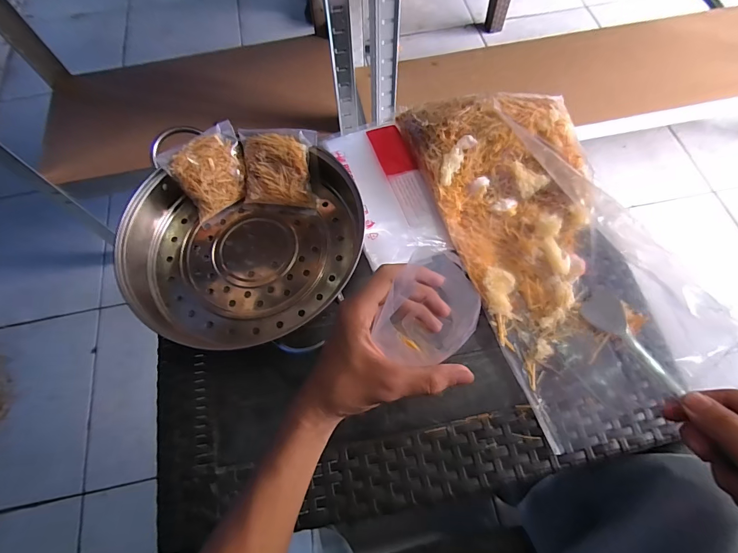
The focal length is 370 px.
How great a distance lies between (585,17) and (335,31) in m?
1.274

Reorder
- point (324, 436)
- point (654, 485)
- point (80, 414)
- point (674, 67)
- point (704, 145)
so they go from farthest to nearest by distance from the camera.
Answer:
point (704, 145) → point (674, 67) → point (80, 414) → point (654, 485) → point (324, 436)

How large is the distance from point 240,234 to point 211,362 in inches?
6.24

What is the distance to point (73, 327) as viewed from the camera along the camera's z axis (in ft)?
2.817

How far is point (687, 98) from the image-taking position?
3.285ft

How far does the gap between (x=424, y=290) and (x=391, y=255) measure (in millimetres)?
123

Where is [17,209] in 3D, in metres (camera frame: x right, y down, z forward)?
(-0.984, -0.188, 1.047)

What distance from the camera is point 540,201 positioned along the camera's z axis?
1.462 ft

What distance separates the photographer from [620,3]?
4.490ft

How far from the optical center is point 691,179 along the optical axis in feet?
3.433

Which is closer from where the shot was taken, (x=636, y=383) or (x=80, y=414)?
(x=636, y=383)

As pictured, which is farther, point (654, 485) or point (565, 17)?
point (565, 17)

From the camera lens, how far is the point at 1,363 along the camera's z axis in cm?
85.5

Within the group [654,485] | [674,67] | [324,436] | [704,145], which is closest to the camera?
[324,436]

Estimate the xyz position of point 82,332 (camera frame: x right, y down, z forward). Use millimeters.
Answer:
(-658, 129, 858)

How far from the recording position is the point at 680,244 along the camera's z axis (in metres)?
1.037

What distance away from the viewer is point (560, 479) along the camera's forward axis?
43.0 centimetres

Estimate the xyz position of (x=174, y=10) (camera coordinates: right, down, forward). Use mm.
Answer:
(-716, -981, 1379)

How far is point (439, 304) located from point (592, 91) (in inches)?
40.01

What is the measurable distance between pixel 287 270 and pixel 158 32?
1.399m

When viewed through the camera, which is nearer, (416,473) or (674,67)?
(416,473)

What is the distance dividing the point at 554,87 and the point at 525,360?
2.907ft

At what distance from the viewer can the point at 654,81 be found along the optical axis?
3.239 ft
